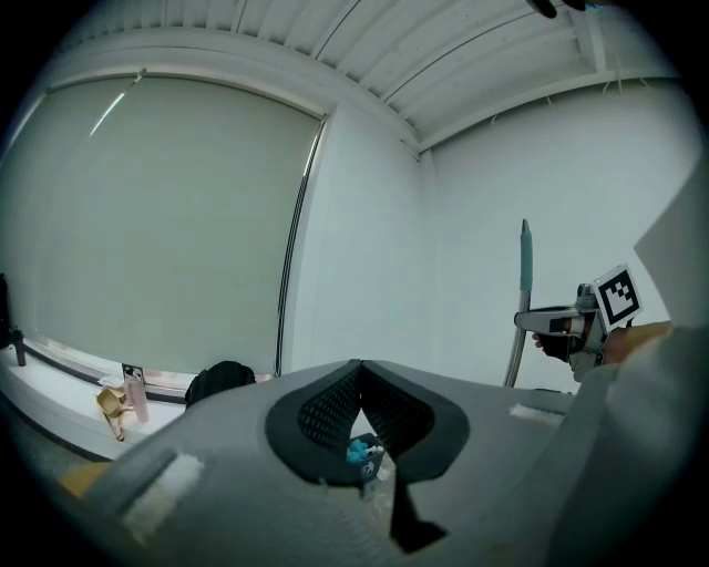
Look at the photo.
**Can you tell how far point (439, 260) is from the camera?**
I'd estimate 126.8 centimeters.

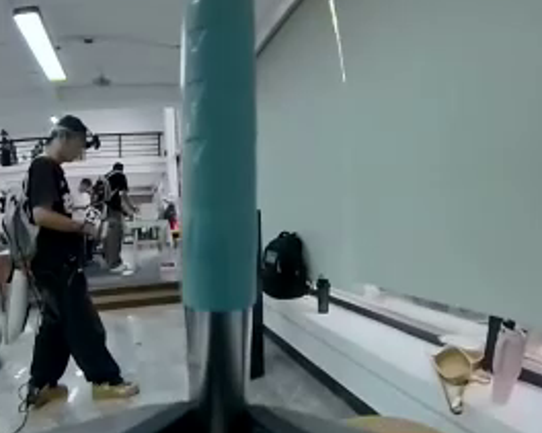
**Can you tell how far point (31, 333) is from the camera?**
I'd estimate 226.1 centimeters.

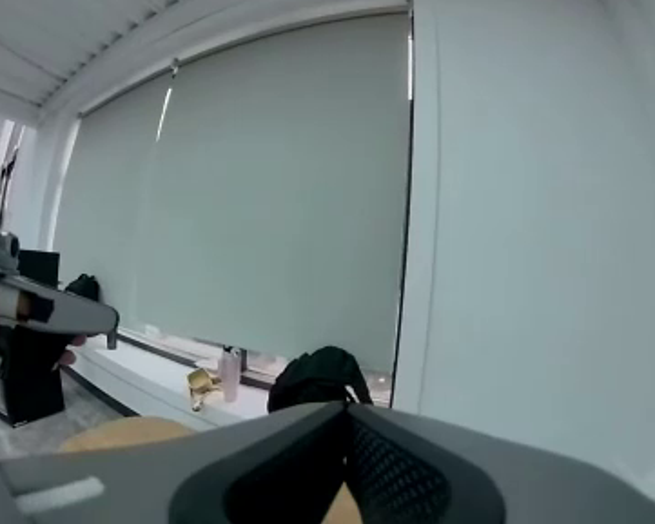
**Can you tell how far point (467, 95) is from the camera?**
I'd estimate 88.1 centimeters.

